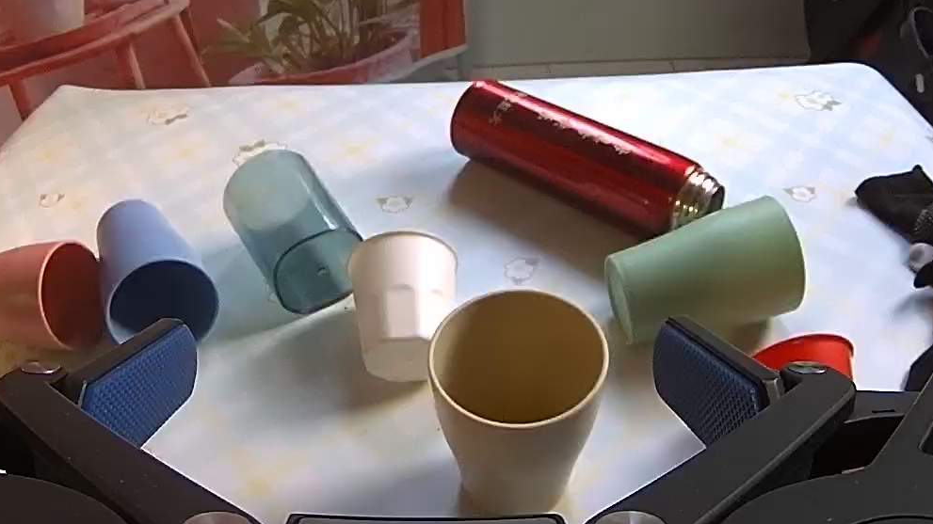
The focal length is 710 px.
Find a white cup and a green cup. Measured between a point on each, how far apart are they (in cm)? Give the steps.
White cup: at (402, 276), depth ≈ 37.9 cm
Green cup: at (721, 272), depth ≈ 35.4 cm
Difference across the image ≈ 17.3 cm
Depth difference = 37.9 - 35.4 = 2.5 cm
Distance = sqrt(difference across the image^2 + depth difference^2) = sqrt(17.3^2 + 2.5^2) = 17.5 cm
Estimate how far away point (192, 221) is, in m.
0.521
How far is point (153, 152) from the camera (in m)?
0.607
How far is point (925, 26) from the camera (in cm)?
76.0
